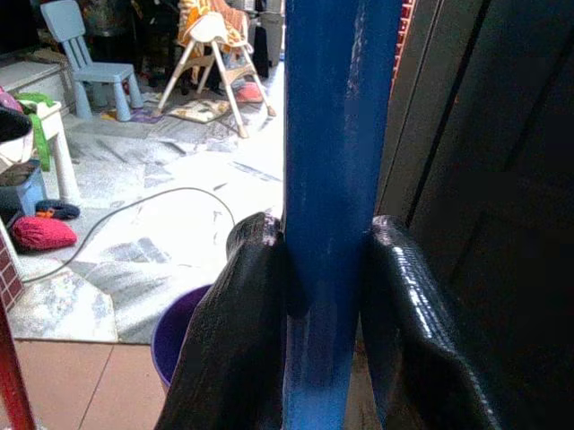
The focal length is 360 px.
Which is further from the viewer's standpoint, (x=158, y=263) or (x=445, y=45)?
(x=158, y=263)

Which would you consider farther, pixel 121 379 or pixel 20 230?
pixel 20 230

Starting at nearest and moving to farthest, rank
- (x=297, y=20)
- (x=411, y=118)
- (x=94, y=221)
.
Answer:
(x=297, y=20) < (x=411, y=118) < (x=94, y=221)

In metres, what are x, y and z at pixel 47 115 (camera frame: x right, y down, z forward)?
(-0.818, -0.324, 1.231)

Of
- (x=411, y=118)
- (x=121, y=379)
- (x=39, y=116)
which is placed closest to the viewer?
(x=411, y=118)

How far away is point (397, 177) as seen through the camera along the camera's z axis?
780 millimetres

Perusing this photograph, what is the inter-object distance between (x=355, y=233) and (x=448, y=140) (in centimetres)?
70.1

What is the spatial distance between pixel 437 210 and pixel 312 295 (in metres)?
0.751

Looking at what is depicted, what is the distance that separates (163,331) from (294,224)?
70.9 centimetres

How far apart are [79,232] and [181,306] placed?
32.27 inches

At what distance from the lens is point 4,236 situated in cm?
102.2

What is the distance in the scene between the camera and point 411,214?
32.12 inches

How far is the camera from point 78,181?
163.5 centimetres

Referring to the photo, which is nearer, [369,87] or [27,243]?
[369,87]

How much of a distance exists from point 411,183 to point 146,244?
97.1 centimetres

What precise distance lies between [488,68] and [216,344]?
2.340ft

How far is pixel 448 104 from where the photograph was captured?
0.686 m

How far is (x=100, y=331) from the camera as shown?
3.307 ft

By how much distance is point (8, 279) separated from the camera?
3.358ft

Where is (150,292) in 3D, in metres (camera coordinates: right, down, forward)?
(-0.433, 0.258, 1.142)

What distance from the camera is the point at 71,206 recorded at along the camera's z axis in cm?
140.0

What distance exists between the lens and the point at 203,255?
4.294 ft

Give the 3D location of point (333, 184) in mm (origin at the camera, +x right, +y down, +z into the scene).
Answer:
(9, -5, 74)
